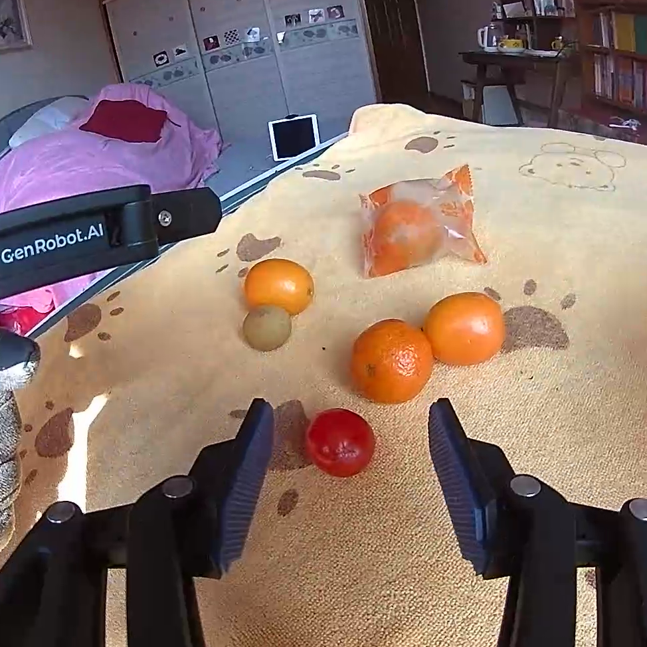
In the real world, how wide is the red tomato at (339,441)? [cm]
About 3.1 cm.
The bagged orange at (411,230) and the yellow towel at (585,402): which one is nearer to the camera?
The yellow towel.
